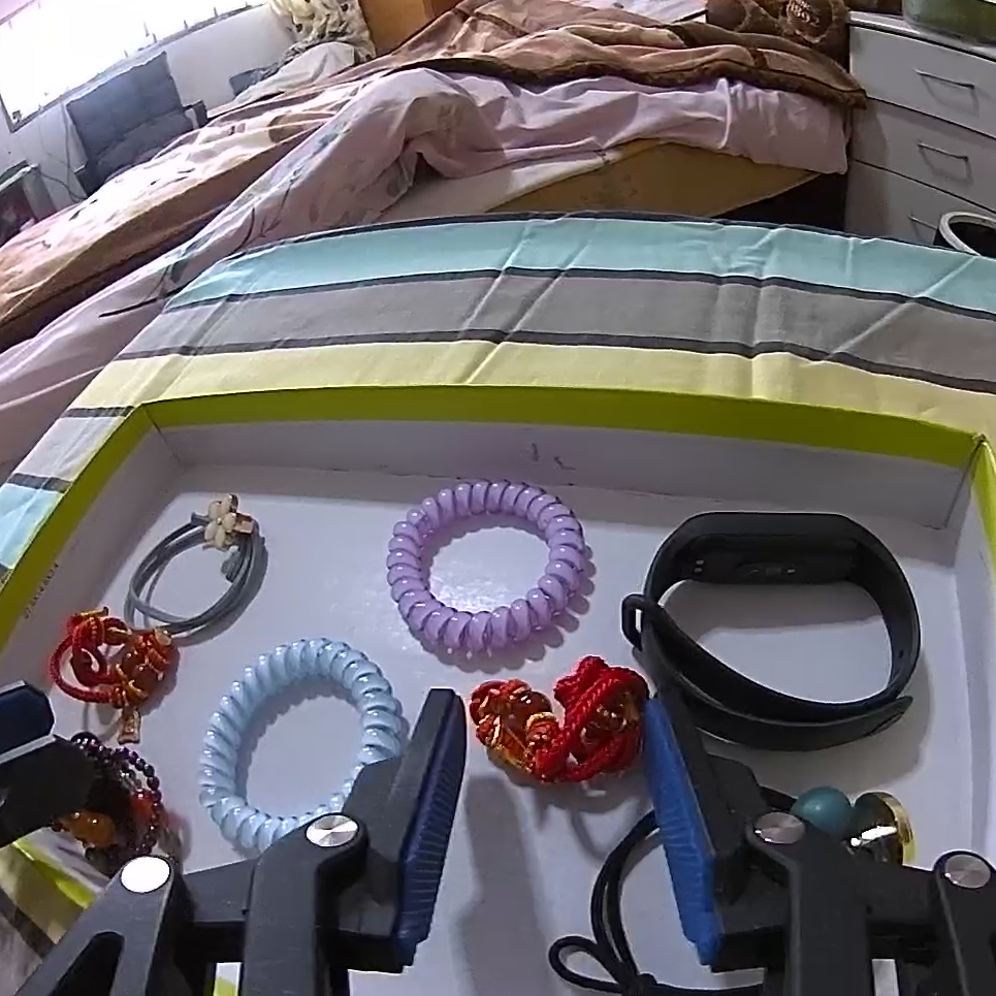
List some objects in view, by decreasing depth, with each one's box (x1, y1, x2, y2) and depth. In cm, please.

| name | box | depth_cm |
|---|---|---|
| purple coil hair tie | [386, 480, 588, 656] | 15.0 |
| black fitness band | [622, 513, 922, 750] | 13.9 |
| light blue coil hair tie | [198, 639, 404, 853] | 12.2 |
| dark beaded bracelet | [55, 732, 165, 876] | 12.0 |

